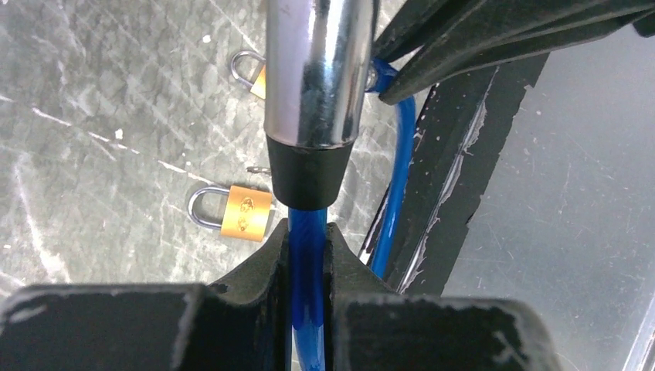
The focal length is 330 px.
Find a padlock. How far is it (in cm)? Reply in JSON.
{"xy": [244, 223], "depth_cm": 30.9}
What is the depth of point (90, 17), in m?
0.269
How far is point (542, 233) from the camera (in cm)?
43.5
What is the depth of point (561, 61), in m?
0.412
